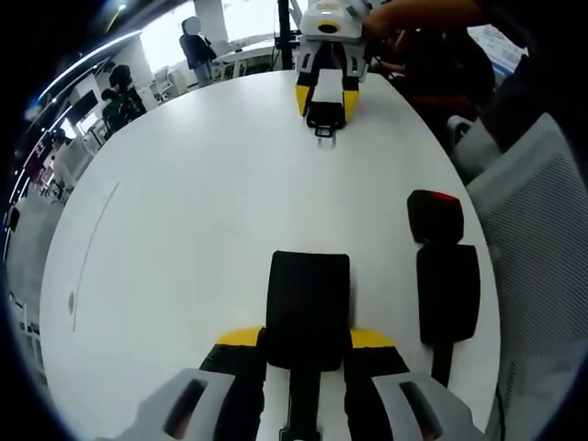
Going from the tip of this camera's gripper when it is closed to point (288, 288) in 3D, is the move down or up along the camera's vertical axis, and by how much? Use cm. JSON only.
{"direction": "up", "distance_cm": 2.8}

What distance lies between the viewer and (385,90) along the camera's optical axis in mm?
324

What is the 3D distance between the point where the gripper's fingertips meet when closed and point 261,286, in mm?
52

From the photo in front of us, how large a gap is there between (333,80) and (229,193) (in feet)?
1.26

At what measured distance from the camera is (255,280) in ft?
0.50

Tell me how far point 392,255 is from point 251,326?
131mm

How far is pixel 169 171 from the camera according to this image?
227 mm

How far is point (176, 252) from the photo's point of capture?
0.17 meters

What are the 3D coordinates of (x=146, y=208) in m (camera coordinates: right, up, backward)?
(-0.209, 0.033, -0.198)

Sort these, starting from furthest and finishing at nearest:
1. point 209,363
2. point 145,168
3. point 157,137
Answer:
point 157,137, point 145,168, point 209,363

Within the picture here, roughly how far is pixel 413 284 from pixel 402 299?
0.02m

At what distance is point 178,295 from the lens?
147mm

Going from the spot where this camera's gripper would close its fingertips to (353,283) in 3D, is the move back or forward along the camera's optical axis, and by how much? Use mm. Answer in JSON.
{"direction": "forward", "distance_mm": 32}

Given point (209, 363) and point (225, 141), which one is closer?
point (209, 363)

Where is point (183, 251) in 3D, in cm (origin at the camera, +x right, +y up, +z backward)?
(-11.8, -1.9, -16.7)

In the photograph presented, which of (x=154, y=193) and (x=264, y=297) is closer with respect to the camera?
(x=264, y=297)

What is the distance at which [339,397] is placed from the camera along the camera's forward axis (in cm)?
10.5

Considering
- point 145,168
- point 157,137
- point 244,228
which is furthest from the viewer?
point 157,137

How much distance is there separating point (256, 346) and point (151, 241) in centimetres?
18.4

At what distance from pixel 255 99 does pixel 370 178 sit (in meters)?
0.28

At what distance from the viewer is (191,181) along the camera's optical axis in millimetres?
211

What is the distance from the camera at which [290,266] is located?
109 millimetres

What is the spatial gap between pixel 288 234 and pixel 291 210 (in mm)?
25

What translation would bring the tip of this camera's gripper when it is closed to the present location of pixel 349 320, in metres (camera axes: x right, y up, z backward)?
(0.032, -0.008, -0.019)

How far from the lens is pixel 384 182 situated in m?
0.19

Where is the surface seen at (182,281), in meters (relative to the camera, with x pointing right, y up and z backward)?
(-0.112, -0.046, -0.153)

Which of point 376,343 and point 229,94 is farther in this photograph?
point 229,94
